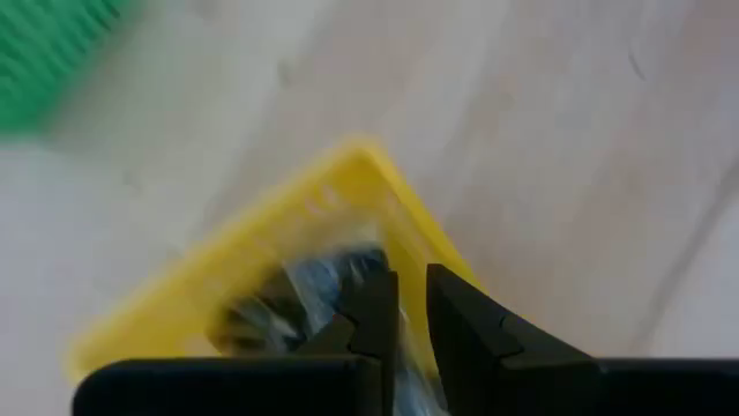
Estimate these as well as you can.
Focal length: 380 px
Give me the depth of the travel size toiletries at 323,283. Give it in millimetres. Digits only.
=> 155
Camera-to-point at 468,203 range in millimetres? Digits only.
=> 166
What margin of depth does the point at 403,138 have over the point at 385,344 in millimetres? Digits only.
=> 104
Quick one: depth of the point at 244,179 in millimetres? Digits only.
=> 172
